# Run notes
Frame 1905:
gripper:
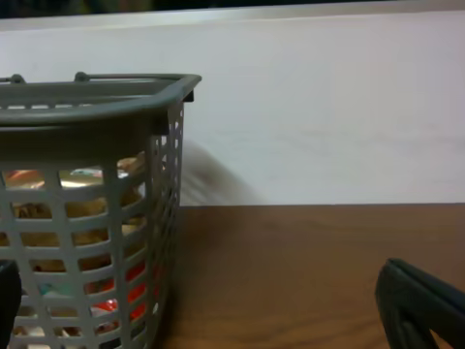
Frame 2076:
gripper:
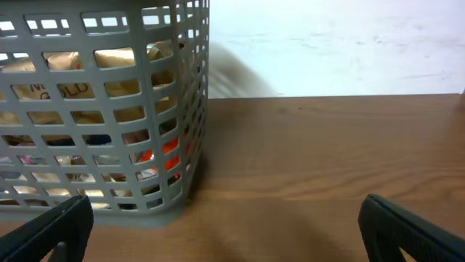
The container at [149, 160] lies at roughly 22 cm from the camera.
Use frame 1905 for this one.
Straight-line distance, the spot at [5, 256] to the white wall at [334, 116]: 56 cm.
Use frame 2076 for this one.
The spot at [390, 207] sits 8 cm from the camera.
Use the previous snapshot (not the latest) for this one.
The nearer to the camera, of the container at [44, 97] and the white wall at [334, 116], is the container.
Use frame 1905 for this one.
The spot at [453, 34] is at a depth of 57 cm.
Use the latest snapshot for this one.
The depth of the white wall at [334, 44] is 55 cm.
